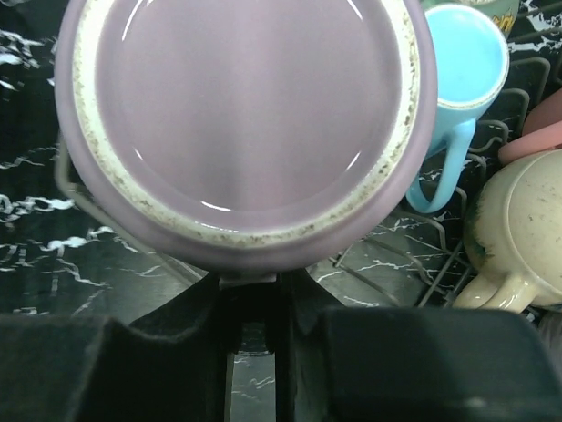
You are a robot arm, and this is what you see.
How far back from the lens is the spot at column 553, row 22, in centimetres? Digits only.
30.8

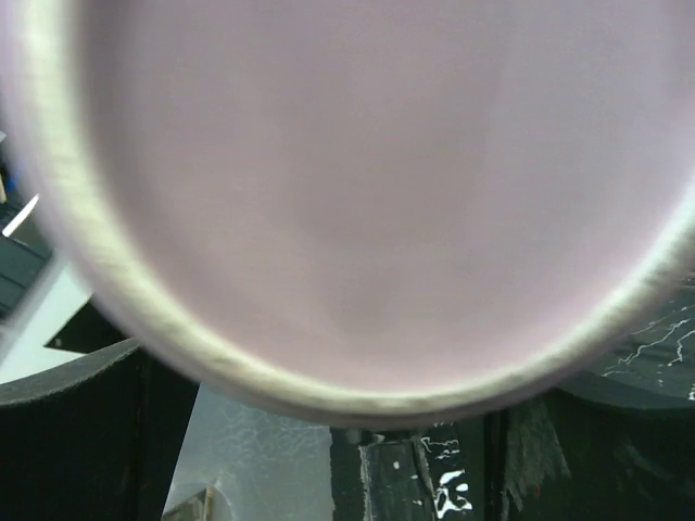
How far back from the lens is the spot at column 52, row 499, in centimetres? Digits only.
6.8

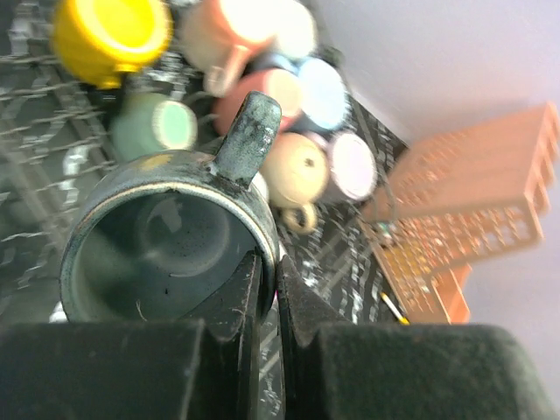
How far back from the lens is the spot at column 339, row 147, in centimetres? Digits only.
48.8

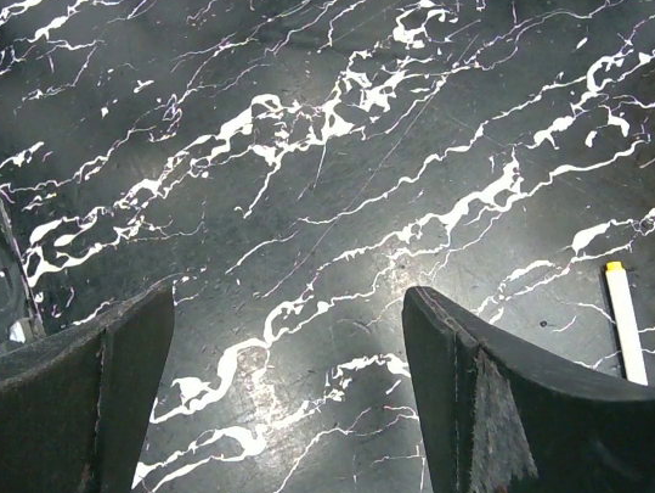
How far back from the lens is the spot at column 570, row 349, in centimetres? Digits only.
27.9

